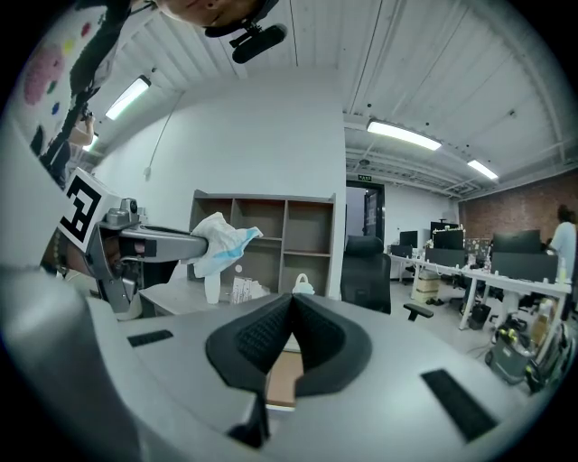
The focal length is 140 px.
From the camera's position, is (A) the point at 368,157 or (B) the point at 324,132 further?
(A) the point at 368,157

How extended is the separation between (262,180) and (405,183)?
162.23 inches

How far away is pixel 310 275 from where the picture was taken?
0.80m

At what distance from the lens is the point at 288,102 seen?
88.4 cm

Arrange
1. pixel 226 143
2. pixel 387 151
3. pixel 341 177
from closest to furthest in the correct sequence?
pixel 341 177 < pixel 226 143 < pixel 387 151

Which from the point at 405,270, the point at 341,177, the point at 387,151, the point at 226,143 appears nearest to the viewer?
the point at 341,177

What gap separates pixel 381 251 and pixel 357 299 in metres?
0.46

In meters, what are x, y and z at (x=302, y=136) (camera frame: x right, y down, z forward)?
(0.066, -0.648, 0.855)

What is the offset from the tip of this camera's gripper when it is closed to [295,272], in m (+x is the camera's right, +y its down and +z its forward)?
(0.026, 0.221, 0.704)

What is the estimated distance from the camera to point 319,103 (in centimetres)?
86.5

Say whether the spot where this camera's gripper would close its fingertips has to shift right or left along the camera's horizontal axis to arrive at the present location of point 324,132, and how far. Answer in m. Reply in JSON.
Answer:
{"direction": "right", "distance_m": 0.236}

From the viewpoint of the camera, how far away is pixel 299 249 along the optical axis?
815mm

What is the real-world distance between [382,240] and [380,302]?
3.04 meters

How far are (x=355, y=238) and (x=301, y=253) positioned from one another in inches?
26.34

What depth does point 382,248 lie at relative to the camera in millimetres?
1054

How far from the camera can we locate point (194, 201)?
77.9cm

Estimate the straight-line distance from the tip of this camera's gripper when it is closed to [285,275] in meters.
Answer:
0.75

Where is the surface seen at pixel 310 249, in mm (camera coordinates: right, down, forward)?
(106, 128, 811)

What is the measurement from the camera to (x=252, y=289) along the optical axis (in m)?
0.66

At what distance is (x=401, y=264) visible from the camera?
10.450 ft

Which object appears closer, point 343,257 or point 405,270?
point 343,257

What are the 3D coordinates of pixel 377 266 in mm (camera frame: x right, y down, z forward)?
(724, 327, 1027)

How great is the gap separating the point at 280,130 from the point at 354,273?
124.8 centimetres

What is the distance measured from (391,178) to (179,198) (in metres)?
4.38

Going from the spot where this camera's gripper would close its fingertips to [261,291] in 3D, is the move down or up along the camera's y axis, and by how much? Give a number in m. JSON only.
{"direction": "down", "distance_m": 0.286}

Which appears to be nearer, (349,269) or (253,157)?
(253,157)

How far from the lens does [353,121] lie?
5.252 ft
